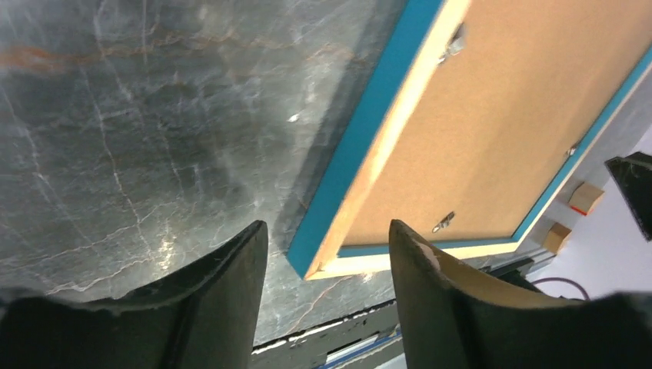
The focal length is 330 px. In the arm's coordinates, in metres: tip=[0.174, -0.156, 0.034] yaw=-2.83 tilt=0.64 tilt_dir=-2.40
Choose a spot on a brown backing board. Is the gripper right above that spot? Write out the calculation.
Brown backing board: at (517, 95)
Going straight down, the gripper lands at: (295, 195)
Error right in the picture: about 0.165 m
Error up in the picture: about 0.020 m
Picture right, in the arm's axes = (cos(yaw), sin(yaw)) = (cos(-2.83), sin(-2.83)) = (-0.952, -0.307)
Picture up, in the arm's axes = (-sin(yaw), cos(yaw)) = (0.307, -0.952)
Move = error right * picture right + error up * picture up = 0.165 * (-0.952, -0.307) + 0.020 * (0.307, -0.952) = (-0.151, -0.070) m
New position = tip + move = (0.174, -0.156) + (-0.151, -0.070) = (0.023, -0.226) m
Distance to move = sqrt((-0.151)^2 + (-0.070)^2) = 0.166 m
Lined up (within 0.02 m)? 0.166 >= 0.02, so no
